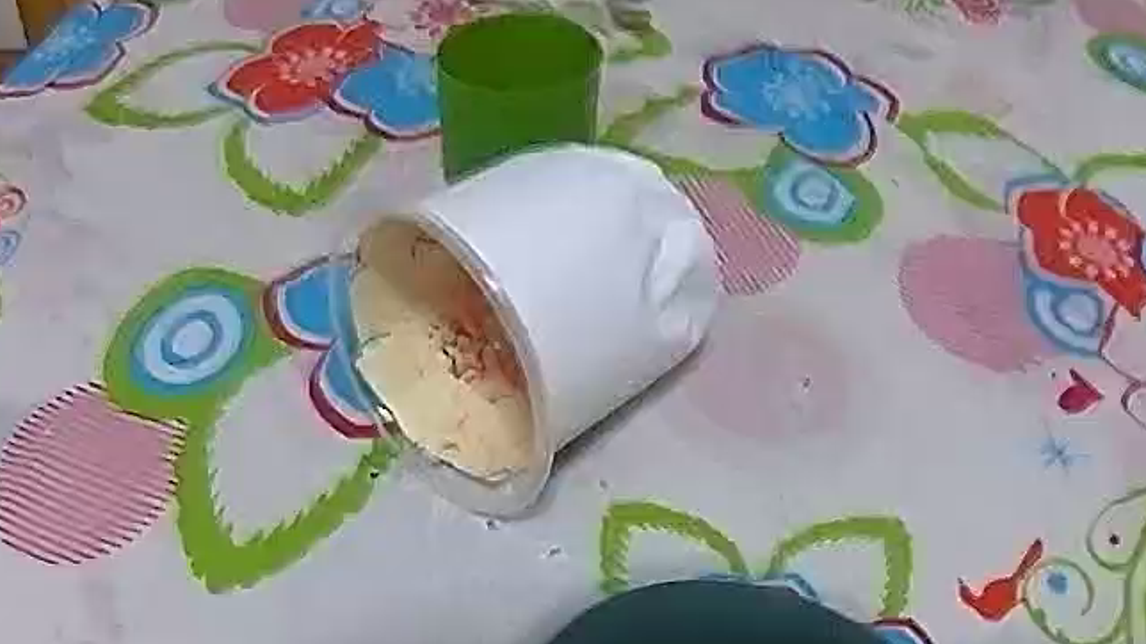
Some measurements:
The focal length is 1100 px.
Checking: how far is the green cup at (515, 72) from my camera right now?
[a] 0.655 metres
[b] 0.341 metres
[b]

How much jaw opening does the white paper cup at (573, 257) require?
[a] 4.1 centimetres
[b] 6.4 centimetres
[b]

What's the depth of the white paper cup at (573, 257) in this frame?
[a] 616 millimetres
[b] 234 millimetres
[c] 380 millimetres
[b]

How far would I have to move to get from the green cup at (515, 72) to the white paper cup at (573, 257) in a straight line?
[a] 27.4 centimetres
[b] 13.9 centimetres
[b]

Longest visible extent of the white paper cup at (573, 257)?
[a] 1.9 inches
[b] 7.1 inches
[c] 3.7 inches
[c]

